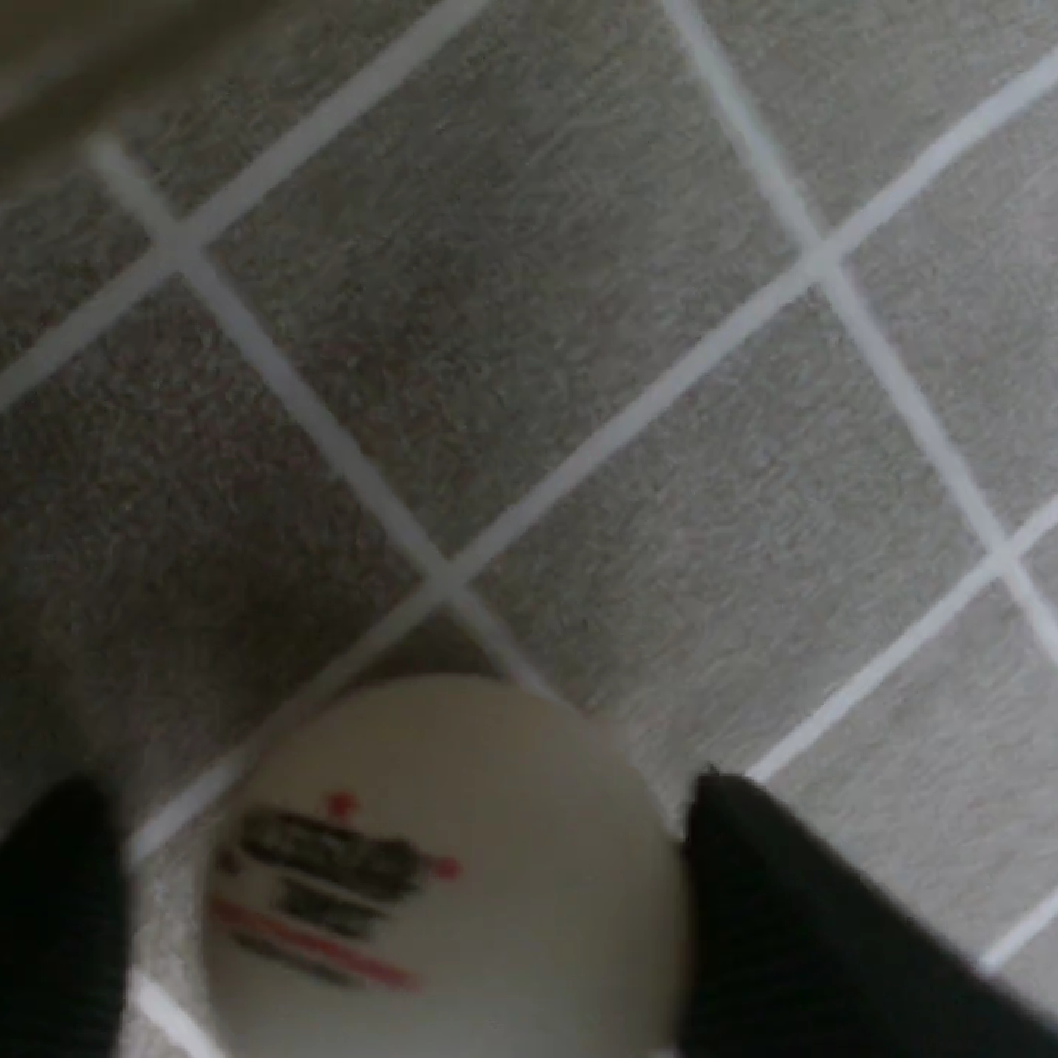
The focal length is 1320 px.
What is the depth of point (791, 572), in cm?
12.3
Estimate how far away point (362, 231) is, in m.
0.111
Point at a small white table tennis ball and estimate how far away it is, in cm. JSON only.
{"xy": [447, 905], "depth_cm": 9.1}
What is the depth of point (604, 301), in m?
0.116
